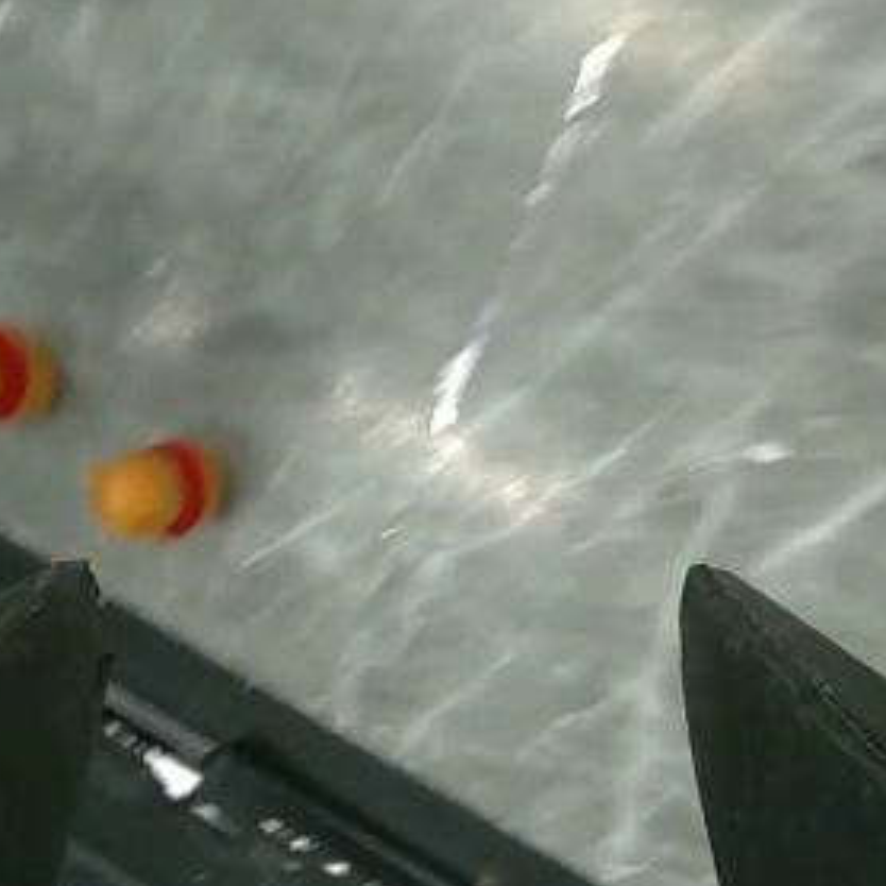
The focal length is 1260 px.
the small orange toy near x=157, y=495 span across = 2.6 cm.
